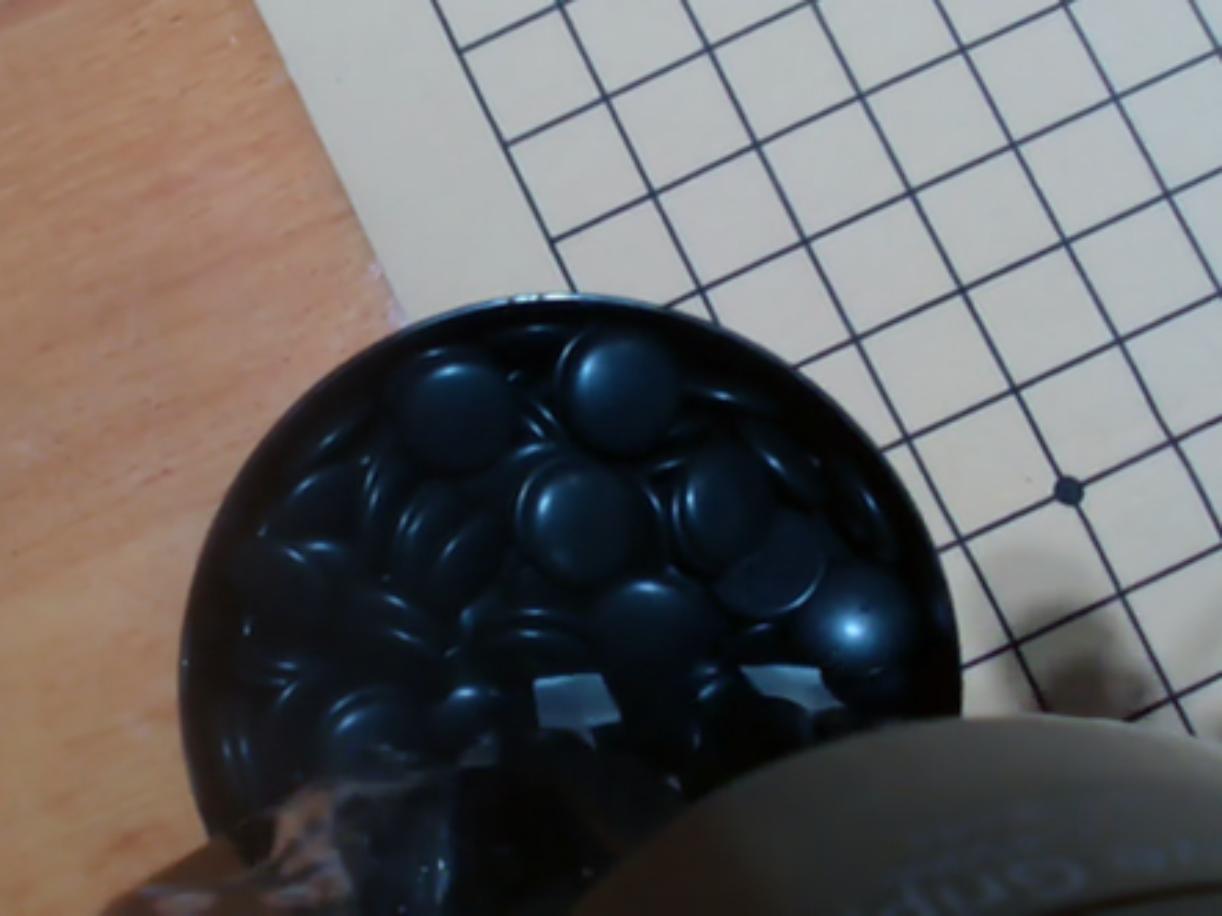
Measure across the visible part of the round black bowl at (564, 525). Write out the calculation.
Actual span ≈ 12.3 cm
Edge pixels: (196, 576), (922, 524)
Span in pixels = √((922 - 196)² + (576 - 524)²) = 728 px
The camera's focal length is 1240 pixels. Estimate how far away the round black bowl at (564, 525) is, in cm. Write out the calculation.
Depth = focal length × actual span / span in pixels = 1240 × 12.3 / 728 = 21.0 cm
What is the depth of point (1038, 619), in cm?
25.1
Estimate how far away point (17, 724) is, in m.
0.257
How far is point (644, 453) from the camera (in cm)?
21.6
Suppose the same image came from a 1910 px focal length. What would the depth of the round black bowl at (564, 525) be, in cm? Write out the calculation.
Depth = focal length × actual span / span in pixels = 1910 × 12.3 / 728 = 32.3 cm
